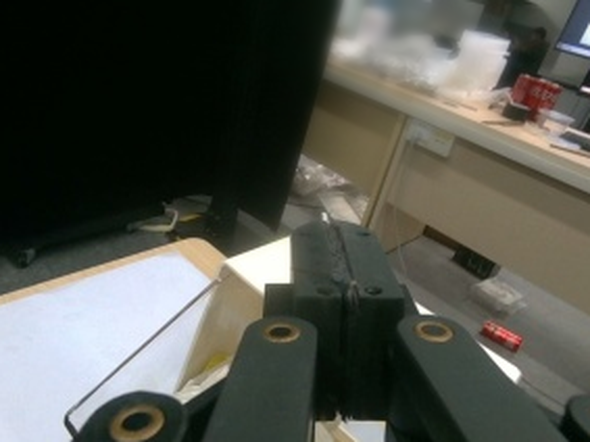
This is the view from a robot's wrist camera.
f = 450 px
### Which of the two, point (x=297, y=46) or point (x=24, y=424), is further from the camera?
point (x=297, y=46)

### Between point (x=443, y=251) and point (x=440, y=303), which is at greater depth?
point (x=443, y=251)

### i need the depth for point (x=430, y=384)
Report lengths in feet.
0.2 ft

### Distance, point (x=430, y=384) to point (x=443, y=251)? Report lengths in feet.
7.3 ft

